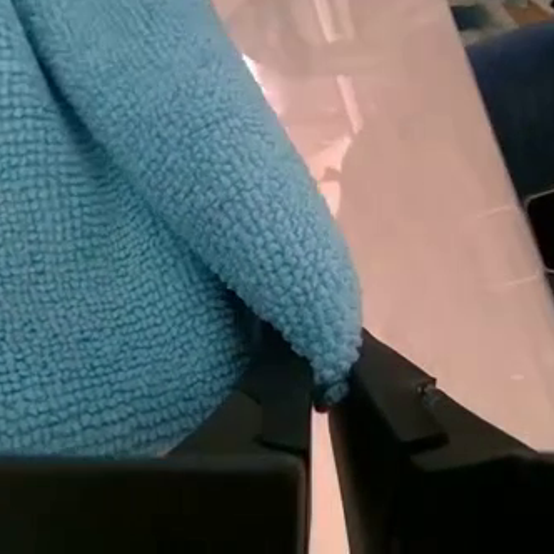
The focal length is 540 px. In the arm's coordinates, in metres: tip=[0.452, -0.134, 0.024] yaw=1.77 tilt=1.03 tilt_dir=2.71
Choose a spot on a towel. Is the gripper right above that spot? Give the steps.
Towel: at (317, 341)
Spot straight below the gripper: (237, 371)
Offset right in the image ≈ -0.015 m (measured in the arm's xy plane; from this camera angle, the point appears right of the landing spot)
Offset up in the image ≈ -0.003 m
Image right, in the arm's axes = (cos(yaw), sin(yaw)) = (cos(1.77), sin(1.77)) = (-0.198, 0.980)
Image up, in the arm's axes = (-sin(yaw), cos(yaw)) = (-0.980, -0.198)
Move = offset right * image right + offset up * image up = -0.015 * (-0.198, 0.980) + (-0.003) * (-0.980, -0.198) = (0.006, -0.014) m
New position = tip + move = (0.452, -0.134) + (0.006, -0.014) = (0.458, -0.148) m
Distance to move = sqrt(0.006^2 + (-0.014)^2) = 0.015 m
Lined up (within 0.02 m)? 0.015 < 0.02, so yes
